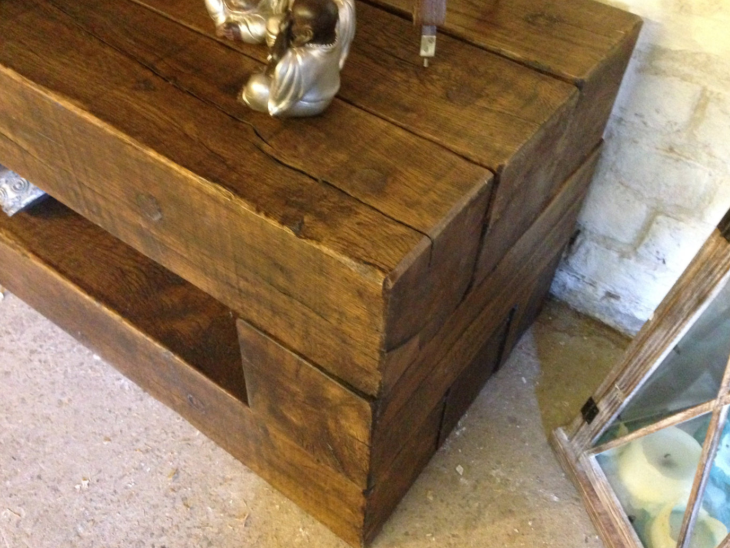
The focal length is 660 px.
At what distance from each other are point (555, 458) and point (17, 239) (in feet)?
3.39

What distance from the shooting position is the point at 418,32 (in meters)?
0.91

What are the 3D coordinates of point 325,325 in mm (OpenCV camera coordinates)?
(-43, 56, 719)

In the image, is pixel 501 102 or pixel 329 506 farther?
pixel 329 506

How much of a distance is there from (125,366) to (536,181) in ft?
2.61

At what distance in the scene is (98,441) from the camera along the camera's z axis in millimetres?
1200

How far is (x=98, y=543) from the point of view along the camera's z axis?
108 centimetres

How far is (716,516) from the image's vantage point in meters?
0.89

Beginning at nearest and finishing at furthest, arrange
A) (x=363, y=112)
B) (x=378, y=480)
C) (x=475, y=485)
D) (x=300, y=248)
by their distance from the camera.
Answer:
(x=300, y=248), (x=363, y=112), (x=378, y=480), (x=475, y=485)

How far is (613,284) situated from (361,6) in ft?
2.45

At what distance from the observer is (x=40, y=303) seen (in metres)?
1.27

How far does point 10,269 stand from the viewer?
49.4 inches

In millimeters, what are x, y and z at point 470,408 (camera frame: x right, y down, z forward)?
(200, 256, 1264)

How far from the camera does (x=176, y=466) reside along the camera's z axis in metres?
1.17

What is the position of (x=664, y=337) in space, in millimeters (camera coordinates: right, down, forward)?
(413, 88, 918)

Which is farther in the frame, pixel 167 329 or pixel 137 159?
pixel 167 329

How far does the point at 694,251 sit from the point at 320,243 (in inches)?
32.3

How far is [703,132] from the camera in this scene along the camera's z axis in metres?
1.05

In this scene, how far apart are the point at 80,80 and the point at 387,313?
1.59 feet

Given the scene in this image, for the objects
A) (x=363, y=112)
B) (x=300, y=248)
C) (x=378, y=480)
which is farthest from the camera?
(x=378, y=480)

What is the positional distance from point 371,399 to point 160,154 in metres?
0.36

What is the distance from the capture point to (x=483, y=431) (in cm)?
123

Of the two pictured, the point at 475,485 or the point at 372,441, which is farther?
the point at 475,485
